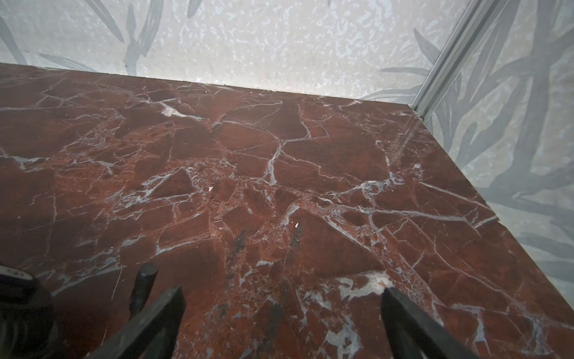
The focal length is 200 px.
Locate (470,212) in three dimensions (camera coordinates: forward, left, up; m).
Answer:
(0.243, -0.230, -0.035)

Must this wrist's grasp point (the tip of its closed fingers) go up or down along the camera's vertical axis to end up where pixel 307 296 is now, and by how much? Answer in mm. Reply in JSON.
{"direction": "down", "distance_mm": 39}

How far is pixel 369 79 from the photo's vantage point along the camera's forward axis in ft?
1.372

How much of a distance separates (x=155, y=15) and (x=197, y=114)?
19.1cm

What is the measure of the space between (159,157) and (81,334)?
16.9 centimetres

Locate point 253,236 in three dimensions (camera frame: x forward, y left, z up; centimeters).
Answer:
(19.5, 2.5, -5.1)

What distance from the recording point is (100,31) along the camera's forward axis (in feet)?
1.188

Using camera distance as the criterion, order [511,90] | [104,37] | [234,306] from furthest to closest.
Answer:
[104,37] → [511,90] → [234,306]

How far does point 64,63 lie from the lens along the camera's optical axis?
0.394 m

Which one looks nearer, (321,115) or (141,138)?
(141,138)

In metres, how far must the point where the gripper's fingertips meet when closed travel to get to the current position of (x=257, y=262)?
0.089

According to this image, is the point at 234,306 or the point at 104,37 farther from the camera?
the point at 104,37

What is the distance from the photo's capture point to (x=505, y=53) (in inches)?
12.00

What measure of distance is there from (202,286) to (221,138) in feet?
0.600

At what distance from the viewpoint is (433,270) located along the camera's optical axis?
19.1 cm

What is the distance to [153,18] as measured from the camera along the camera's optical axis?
35.0 cm

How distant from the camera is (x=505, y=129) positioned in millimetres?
299

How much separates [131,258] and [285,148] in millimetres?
203

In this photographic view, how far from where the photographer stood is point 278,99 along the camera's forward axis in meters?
0.371

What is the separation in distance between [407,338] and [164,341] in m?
0.095

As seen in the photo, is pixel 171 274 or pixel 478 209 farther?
pixel 478 209

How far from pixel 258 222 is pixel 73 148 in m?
0.244

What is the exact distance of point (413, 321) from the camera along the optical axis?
0.233 feet

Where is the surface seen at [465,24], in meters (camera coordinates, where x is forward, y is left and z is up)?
(0.341, -0.313, 0.247)

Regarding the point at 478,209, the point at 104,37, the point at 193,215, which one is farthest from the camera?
the point at 104,37

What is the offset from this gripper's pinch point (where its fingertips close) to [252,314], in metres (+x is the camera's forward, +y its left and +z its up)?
(0.060, 0.019, -0.045)

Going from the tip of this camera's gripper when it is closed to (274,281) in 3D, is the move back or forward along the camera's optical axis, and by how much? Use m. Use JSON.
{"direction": "forward", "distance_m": 0.076}
